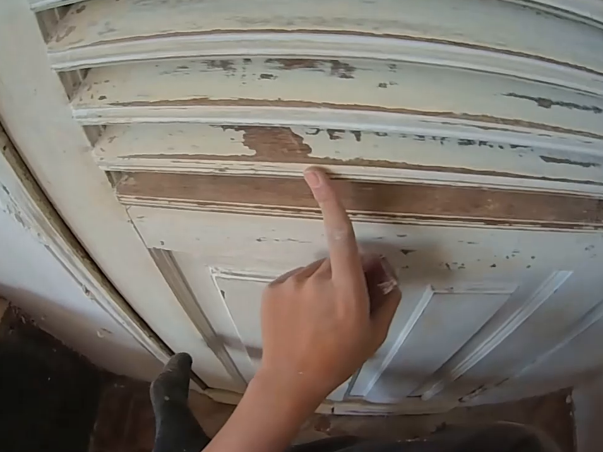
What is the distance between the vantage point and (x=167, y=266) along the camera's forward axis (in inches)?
15.68

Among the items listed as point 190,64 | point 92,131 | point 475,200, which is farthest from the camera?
point 475,200

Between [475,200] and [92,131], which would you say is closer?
[92,131]

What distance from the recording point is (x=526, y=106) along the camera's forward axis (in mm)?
201

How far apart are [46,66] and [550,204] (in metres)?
0.382

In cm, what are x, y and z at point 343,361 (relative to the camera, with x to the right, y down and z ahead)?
(3.0, 9.6, 26.2)

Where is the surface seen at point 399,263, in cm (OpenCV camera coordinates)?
(8.8, 3.4, 34.3)

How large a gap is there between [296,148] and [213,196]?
81 mm

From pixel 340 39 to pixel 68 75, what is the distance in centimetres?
17.5

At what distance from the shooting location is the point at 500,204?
0.271m

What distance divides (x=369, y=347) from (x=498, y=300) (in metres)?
0.225

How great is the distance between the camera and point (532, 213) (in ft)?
0.891

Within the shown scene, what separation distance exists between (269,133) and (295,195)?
0.058 m

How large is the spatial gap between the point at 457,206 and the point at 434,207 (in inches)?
0.73

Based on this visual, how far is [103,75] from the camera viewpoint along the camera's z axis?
214mm

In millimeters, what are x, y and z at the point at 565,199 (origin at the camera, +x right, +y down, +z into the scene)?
(216, -18, 265)

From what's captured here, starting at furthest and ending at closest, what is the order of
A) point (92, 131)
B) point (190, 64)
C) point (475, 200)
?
point (475, 200) > point (92, 131) > point (190, 64)

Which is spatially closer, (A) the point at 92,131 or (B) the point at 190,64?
(B) the point at 190,64

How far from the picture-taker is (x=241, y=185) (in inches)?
11.15

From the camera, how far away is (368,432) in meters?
0.928

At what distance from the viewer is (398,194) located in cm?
27.5

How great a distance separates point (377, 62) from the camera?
0.672 ft
